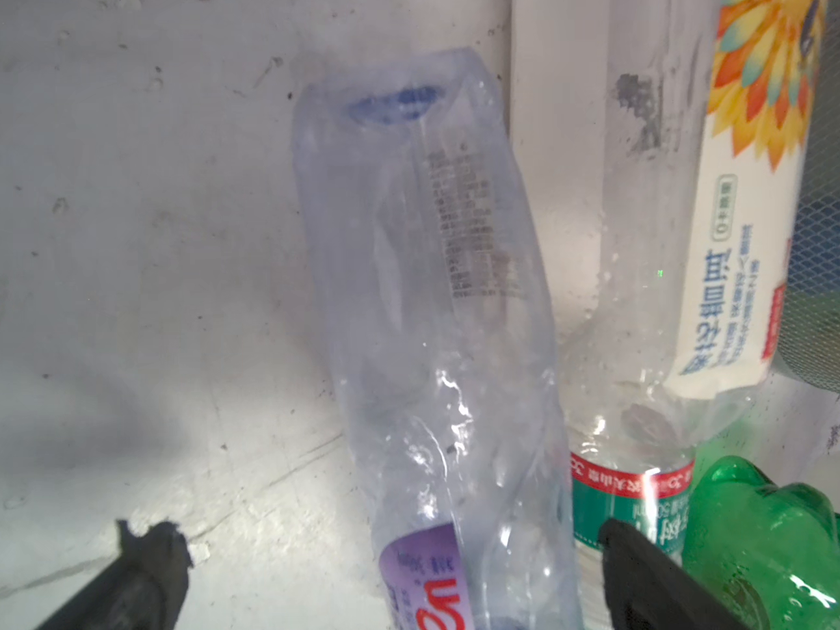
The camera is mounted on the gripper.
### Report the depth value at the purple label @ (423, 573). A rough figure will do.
Close to 10 cm.

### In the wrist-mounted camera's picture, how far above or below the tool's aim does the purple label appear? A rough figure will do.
Should be 1 cm down.

